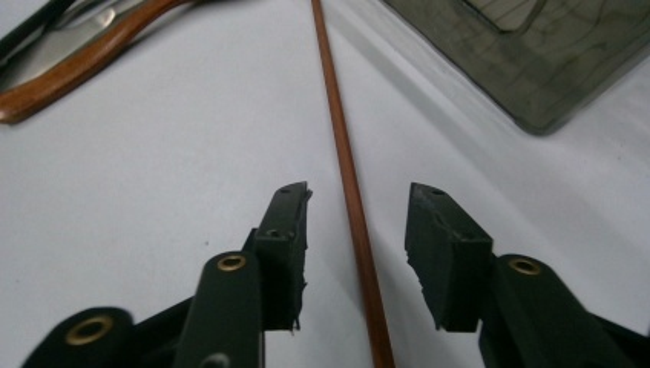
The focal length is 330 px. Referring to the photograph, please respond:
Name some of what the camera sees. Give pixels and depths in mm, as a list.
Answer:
- wooden spoon (85, 62): 168 mm
- thin brown chopstick (338, 115): 150 mm

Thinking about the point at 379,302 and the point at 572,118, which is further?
the point at 572,118

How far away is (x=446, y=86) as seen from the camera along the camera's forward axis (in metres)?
0.16

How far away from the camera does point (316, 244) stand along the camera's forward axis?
0.428 feet

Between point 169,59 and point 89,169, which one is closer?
point 89,169

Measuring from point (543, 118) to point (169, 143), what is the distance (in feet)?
0.54

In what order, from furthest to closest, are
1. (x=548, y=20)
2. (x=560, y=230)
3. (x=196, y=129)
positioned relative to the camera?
(x=196, y=129)
(x=560, y=230)
(x=548, y=20)

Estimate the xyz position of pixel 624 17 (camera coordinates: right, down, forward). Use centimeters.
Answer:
(8.8, -4.9, 9.7)

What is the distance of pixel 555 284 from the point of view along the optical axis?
6.1cm

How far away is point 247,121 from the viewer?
154 millimetres

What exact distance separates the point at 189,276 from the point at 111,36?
0.437 feet

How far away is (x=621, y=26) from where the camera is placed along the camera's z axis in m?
0.10

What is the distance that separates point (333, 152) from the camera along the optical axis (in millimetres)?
145

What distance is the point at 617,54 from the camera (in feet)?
0.35

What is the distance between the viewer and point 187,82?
0.17 meters

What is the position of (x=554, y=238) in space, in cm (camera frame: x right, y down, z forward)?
(9.2, 2.2, 13.2)

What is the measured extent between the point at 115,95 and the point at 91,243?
7.5cm

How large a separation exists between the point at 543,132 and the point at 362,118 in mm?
80
